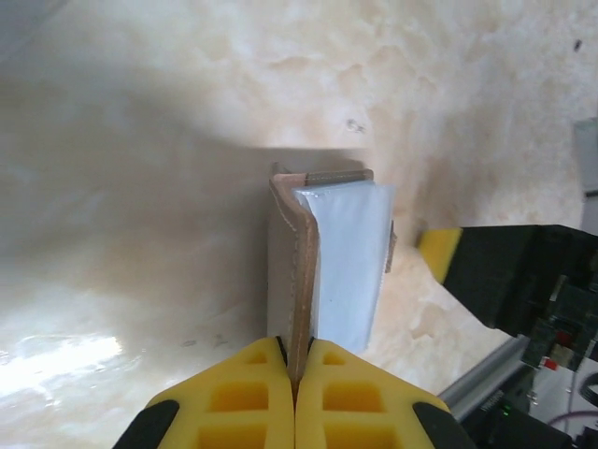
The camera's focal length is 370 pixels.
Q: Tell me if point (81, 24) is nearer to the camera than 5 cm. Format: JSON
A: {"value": false}
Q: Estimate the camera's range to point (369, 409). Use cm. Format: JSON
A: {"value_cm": 7.0}
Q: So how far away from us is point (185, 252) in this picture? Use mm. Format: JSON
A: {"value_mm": 147}
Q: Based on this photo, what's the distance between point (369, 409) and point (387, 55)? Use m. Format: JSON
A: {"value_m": 0.189}
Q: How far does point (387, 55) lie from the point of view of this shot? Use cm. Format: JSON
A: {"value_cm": 20.2}
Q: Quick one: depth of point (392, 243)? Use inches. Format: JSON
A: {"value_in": 9.0}
